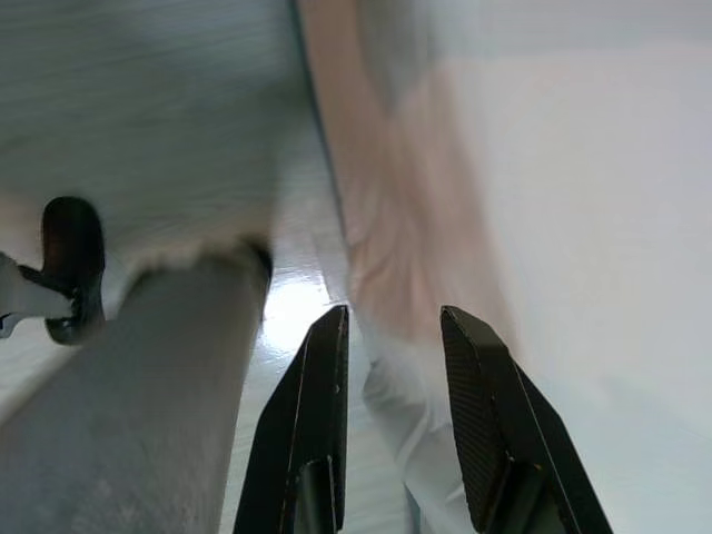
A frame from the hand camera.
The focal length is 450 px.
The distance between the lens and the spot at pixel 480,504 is 79 millimetres.
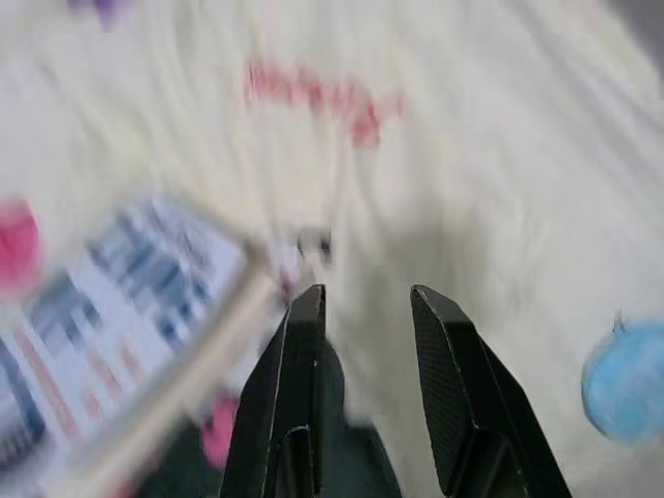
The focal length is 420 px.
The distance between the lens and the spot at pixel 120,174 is 305 millimetres.
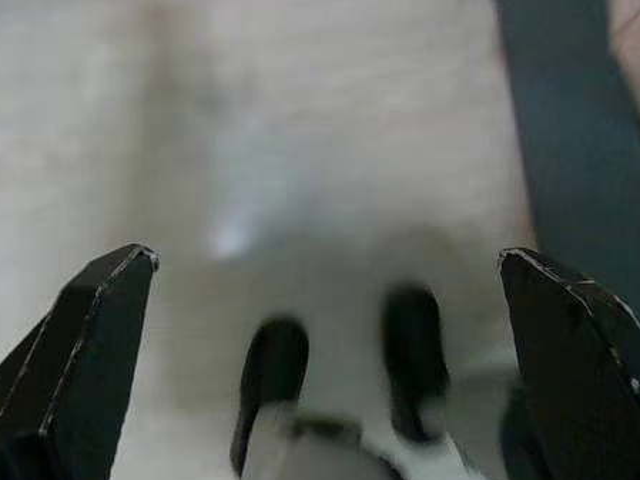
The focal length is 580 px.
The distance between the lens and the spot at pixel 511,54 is 682 millimetres.
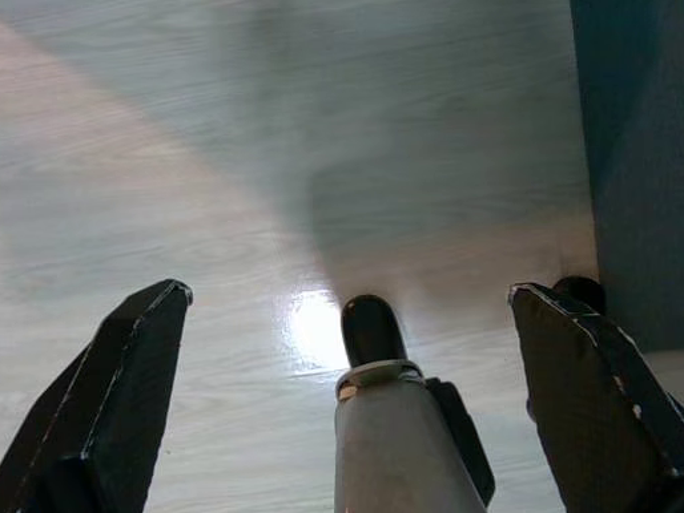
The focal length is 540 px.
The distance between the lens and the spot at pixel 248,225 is 655 millimetres.
